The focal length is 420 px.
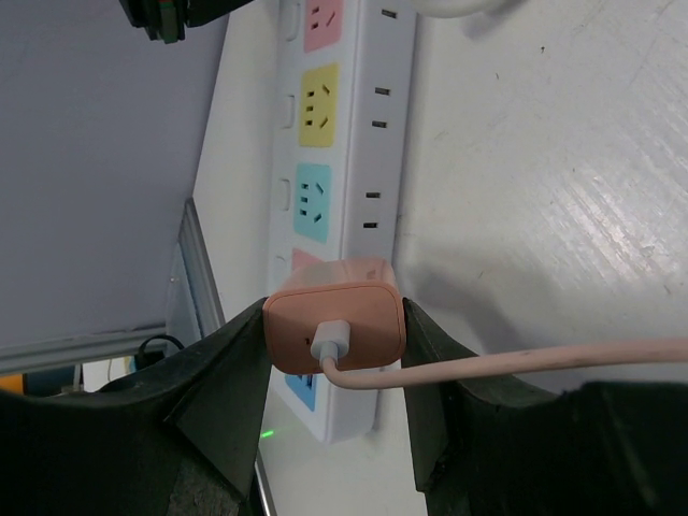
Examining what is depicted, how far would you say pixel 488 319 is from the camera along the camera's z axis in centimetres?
15.1

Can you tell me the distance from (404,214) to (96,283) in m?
0.546

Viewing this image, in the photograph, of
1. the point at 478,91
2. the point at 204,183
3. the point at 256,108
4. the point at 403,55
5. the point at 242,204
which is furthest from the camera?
the point at 204,183

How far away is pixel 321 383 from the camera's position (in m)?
0.197

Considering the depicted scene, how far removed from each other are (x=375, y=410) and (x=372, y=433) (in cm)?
1.4

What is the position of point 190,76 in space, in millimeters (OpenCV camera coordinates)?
(-158, -175, 410)

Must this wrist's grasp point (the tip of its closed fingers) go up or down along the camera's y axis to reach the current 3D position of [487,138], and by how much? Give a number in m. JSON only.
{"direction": "up", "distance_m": 0.059}

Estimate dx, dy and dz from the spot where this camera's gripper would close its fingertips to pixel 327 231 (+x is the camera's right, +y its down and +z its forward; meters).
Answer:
(-0.006, -0.029, 0.038)

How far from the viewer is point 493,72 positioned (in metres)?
0.143

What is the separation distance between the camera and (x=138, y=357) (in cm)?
68.9

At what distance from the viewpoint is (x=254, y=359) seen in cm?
11.4

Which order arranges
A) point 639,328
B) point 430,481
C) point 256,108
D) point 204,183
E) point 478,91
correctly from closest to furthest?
point 430,481, point 639,328, point 478,91, point 256,108, point 204,183

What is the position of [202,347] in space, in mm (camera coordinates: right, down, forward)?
(-35, 21, 97)

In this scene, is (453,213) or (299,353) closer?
(299,353)

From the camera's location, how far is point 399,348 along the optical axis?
12.7 centimetres

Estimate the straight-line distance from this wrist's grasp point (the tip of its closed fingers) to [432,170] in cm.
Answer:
6.8

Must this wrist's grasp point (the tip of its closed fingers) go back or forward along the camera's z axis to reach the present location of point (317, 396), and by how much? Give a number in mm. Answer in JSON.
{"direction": "forward", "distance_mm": 52}

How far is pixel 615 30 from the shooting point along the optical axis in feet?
0.363

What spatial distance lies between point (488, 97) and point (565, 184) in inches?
1.69

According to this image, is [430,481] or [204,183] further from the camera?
[204,183]

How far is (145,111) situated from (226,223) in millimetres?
141

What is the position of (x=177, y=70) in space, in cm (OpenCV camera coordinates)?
(-16.7, -17.7, 40.0)

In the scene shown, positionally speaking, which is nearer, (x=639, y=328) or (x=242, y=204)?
(x=639, y=328)

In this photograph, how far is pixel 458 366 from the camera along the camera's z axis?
84 mm

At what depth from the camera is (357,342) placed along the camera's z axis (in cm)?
12.7

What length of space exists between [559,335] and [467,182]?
62 mm

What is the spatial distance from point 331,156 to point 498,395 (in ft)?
0.447
